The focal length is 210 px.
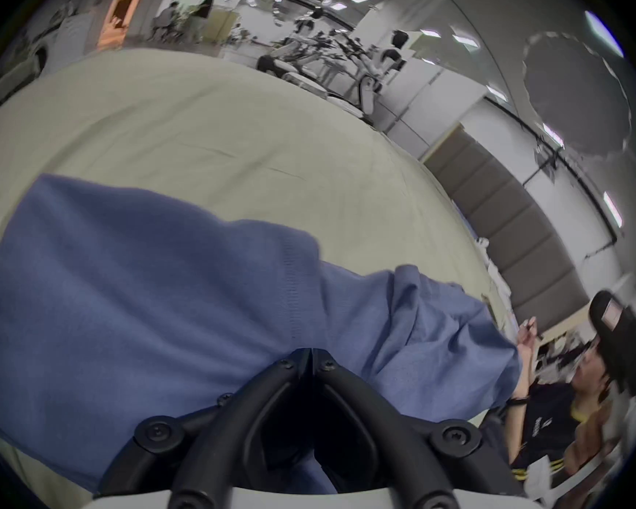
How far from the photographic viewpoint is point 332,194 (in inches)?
10.39

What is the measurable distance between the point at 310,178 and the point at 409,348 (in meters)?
0.222

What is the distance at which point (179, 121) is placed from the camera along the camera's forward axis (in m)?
0.187

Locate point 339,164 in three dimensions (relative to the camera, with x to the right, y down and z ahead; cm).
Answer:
(3.8, -15.7, 34.1)

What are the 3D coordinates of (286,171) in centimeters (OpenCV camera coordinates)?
(-3.8, -10.0, 23.6)

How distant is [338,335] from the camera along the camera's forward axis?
133 mm

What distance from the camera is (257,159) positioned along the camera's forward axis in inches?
8.67

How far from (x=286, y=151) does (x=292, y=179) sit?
69 millimetres

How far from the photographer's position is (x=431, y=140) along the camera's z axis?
222.9cm

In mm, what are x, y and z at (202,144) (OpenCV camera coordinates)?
(-126, -123, 185)

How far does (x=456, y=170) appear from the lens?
91.1 cm

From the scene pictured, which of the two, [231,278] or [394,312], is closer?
[231,278]

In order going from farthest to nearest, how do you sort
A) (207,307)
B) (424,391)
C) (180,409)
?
1. (424,391)
2. (207,307)
3. (180,409)

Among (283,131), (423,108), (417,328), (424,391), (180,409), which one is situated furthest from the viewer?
(423,108)

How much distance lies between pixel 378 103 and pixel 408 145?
1.538m

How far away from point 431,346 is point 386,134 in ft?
12.280

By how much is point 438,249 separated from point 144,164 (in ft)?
1.614

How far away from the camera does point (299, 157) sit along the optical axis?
0.908 ft

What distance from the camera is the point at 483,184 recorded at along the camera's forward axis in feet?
2.535

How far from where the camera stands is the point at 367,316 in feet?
0.492

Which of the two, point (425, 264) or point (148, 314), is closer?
point (148, 314)

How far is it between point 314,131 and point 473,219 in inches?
34.25
